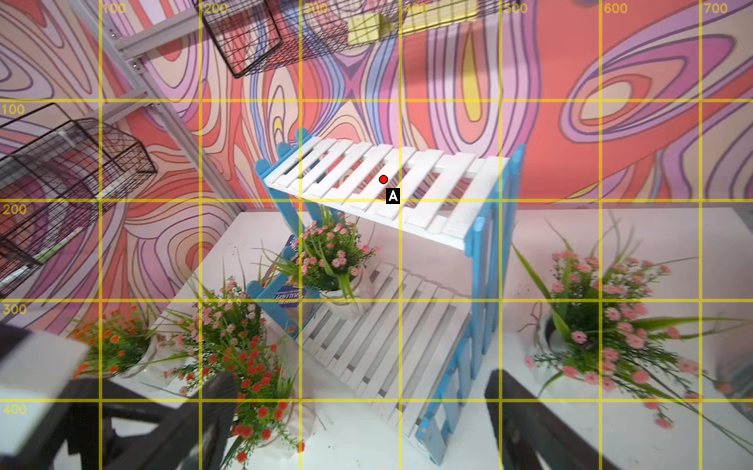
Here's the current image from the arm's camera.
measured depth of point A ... 28.1 centimeters
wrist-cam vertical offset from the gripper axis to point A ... up 1.2 centimeters
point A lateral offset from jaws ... right 1.9 centimeters
